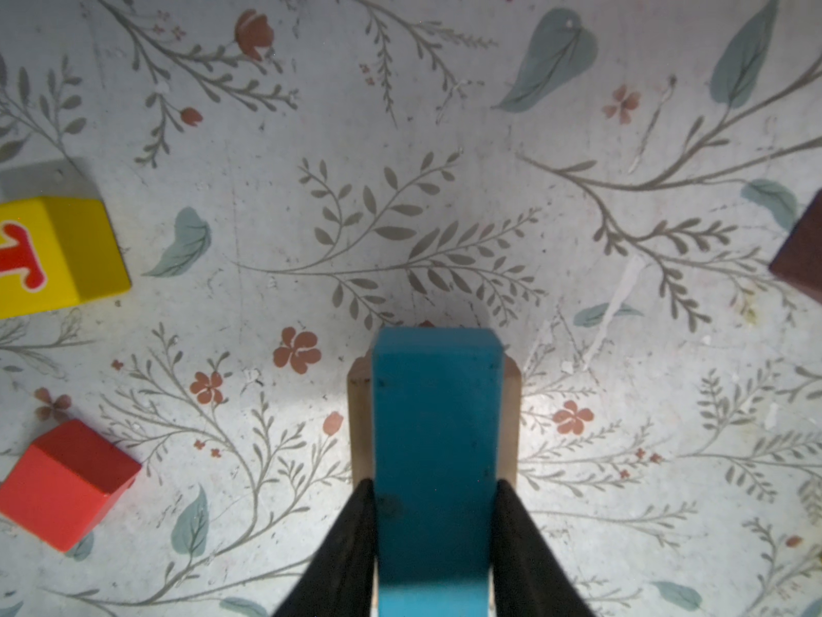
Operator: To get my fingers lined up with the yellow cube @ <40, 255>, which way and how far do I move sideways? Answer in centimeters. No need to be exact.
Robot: It's 11 cm left.
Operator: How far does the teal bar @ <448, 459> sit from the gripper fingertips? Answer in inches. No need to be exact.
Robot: About 1 in straight-line.
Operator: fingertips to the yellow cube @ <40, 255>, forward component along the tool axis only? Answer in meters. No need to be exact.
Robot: That'd be 0.03 m.
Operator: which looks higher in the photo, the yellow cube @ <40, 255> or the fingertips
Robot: The yellow cube @ <40, 255> is higher in the photo.
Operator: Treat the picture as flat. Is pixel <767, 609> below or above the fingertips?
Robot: Pixel <767, 609> appears below the fingertips in the picture.
